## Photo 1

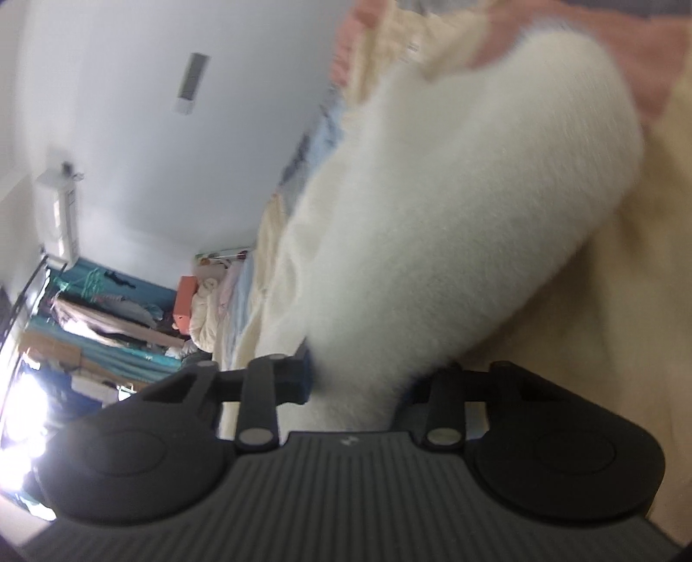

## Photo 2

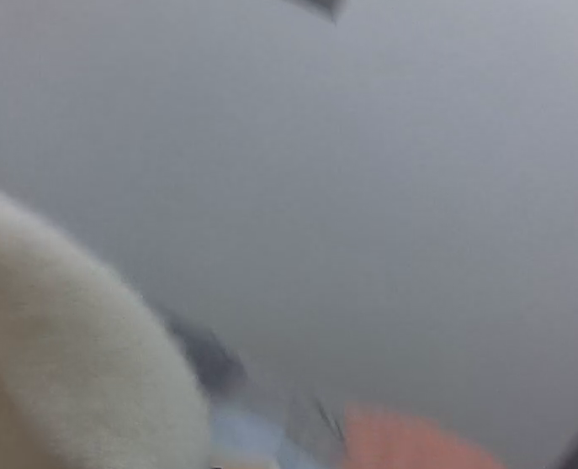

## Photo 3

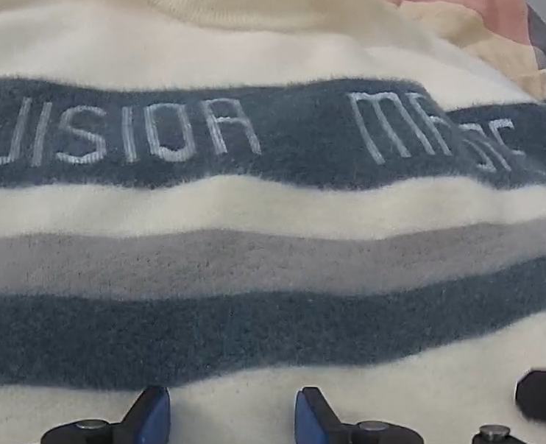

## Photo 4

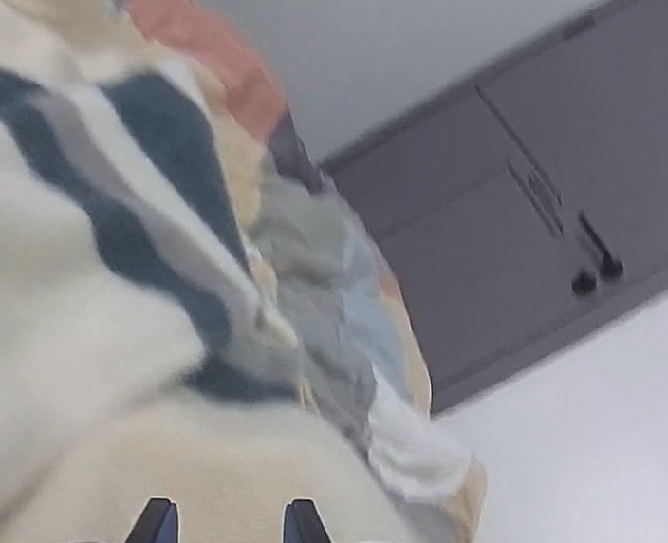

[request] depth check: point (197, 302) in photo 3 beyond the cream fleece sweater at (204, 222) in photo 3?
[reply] no
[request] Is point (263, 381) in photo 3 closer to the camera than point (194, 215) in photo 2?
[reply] yes
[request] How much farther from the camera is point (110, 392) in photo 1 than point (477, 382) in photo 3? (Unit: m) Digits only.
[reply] 0.97
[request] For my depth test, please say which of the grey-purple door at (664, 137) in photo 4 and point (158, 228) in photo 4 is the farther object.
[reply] grey-purple door at (664, 137) in photo 4
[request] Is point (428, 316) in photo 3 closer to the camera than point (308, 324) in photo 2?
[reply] yes
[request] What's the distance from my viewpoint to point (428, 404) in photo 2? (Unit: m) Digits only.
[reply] 1.88
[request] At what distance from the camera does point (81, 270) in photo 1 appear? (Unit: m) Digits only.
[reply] 1.95
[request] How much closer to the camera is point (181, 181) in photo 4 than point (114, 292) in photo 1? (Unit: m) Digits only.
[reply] 1.26
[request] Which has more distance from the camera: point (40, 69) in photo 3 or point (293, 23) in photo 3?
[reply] point (293, 23) in photo 3
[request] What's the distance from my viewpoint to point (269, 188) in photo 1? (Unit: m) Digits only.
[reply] 1.93
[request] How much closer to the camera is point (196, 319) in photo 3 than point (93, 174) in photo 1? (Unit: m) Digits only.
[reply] 1.39
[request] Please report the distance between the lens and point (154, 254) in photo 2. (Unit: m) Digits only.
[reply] 1.77
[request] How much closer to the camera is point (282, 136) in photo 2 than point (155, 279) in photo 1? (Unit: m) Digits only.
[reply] 0.62
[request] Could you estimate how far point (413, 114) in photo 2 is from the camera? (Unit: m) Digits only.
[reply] 1.67
